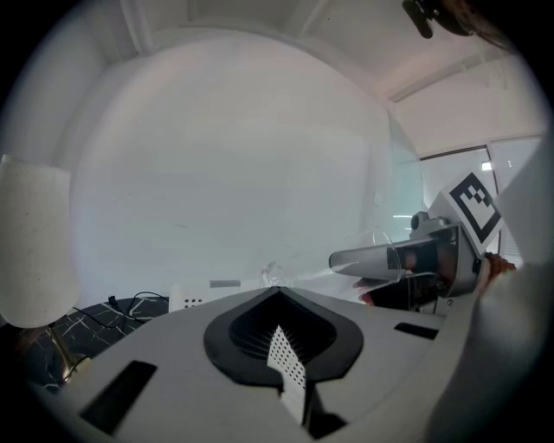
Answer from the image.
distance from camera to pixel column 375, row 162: 30.2 in
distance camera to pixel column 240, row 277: 20.1 in
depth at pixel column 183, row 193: 16.9 in
